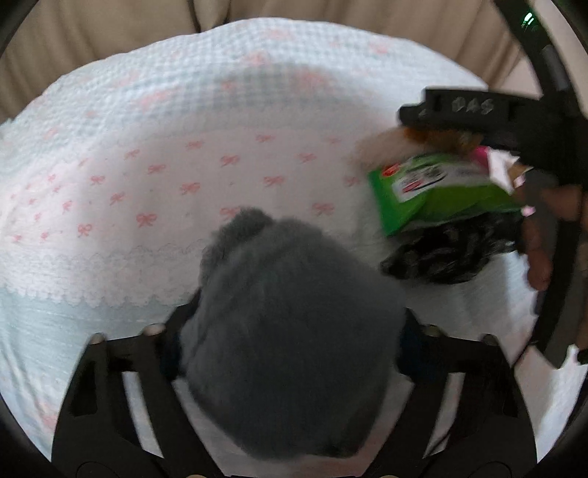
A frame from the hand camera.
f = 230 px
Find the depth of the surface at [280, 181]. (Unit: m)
About 0.150 m.
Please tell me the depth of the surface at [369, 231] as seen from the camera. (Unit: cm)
Somewhere near 14.2 cm.
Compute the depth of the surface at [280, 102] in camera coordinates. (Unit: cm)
Roughly 19.8 cm from the viewpoint.
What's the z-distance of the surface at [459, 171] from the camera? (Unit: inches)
The depth is 4.6 in.
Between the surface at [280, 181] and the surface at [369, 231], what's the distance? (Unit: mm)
I get 67 mm.
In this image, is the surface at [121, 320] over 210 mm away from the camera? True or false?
False
